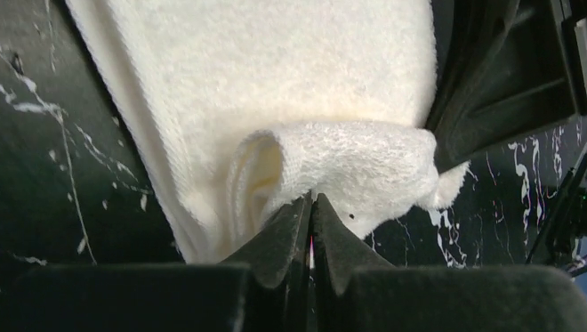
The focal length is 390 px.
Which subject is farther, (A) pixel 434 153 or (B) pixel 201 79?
(A) pixel 434 153

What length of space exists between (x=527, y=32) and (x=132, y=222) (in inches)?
7.74

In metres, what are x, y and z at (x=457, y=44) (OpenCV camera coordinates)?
(0.092, -0.068, 0.207)

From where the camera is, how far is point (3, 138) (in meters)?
0.105

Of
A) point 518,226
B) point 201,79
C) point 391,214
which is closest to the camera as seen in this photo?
point 201,79

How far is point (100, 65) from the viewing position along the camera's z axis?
11.7 cm

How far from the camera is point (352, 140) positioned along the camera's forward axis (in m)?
0.145

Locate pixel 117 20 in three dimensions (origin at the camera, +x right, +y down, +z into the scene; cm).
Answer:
(-5.1, -4.2, 11.3)

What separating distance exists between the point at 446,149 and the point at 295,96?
94mm

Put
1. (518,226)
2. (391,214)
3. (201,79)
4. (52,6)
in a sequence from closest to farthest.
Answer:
(52,6) → (201,79) → (391,214) → (518,226)

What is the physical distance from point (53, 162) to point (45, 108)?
0.051 ft

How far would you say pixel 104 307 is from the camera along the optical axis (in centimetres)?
3.3

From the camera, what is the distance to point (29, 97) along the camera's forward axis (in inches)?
4.26

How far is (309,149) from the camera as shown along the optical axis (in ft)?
0.429

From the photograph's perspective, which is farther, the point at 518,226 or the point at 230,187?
the point at 518,226

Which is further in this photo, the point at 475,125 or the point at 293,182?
the point at 475,125

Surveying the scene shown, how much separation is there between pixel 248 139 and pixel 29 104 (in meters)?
0.062

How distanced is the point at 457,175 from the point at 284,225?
150 mm

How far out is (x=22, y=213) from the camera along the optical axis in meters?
0.110

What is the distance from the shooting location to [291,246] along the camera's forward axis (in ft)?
0.300

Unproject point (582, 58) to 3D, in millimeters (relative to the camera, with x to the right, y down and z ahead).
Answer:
(139, -52, 174)

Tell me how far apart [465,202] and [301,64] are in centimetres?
19.5

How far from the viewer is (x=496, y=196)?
32.7 centimetres
